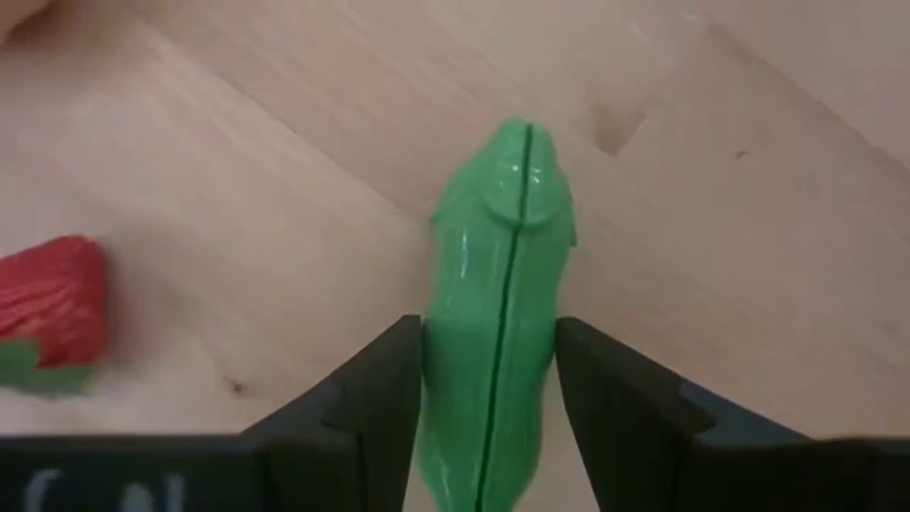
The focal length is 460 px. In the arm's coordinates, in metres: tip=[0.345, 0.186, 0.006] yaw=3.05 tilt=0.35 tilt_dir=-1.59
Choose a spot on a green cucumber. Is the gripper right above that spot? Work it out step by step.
Green cucumber: pixel (496, 285)
Spot straight below the gripper: (497, 330)
Error right in the image ≈ -0.001 m
Error up in the image ≈ 0.012 m
Image right, in the arm's axes = (cos(yaw), sin(yaw)) = (cos(3.05), sin(3.05)) = (-0.996, 0.091)
Image up, in the arm's axes = (-sin(yaw), cos(yaw)) = (-0.091, -0.996)
Move = error right * image right + error up * image up = -0.001 * (-0.996, 0.091) + 0.012 * (-0.091, -0.996) = (0.000, -0.012) m
New position = tip + move = (0.345, 0.186) + (0.000, -0.012) = (0.345, 0.174) m
Distance to move = sqrt(0.000^2 + (-0.012)^2) = 0.012 m
Lined up (within 0.02 m)? 0.012 < 0.02, so yes
